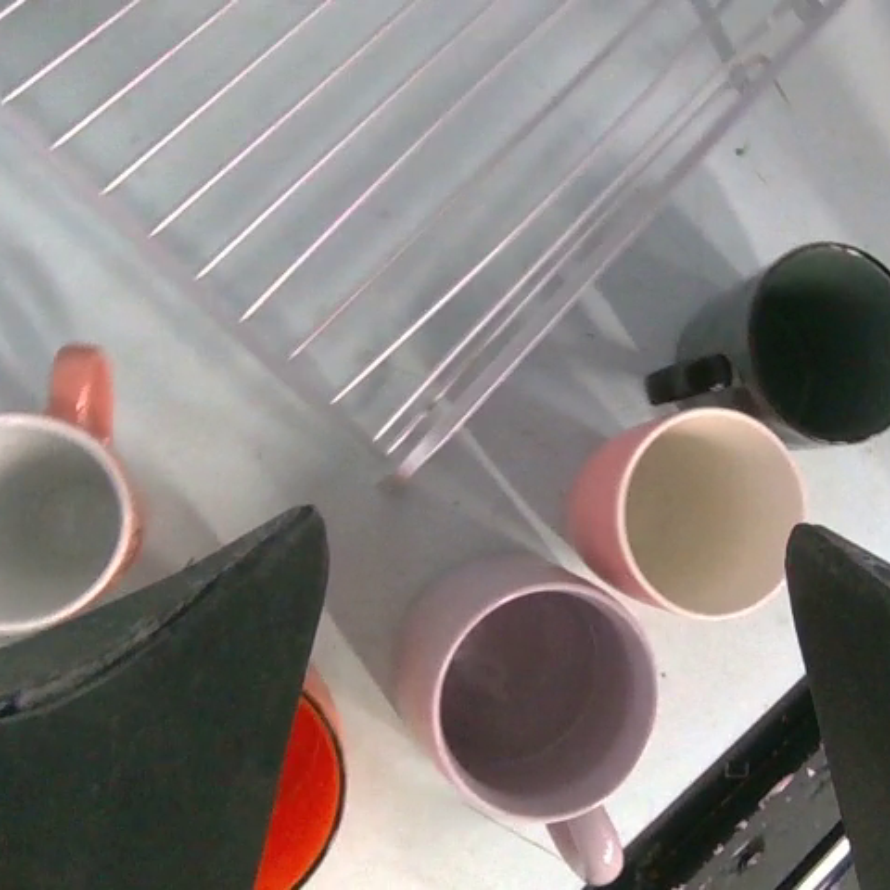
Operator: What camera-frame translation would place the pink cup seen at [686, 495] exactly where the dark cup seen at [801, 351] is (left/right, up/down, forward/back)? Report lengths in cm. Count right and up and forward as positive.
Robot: (6.5, 7.1, 4.5)
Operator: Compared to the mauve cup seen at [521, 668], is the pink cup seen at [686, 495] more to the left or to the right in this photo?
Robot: right
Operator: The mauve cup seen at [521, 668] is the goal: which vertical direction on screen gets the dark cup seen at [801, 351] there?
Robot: down
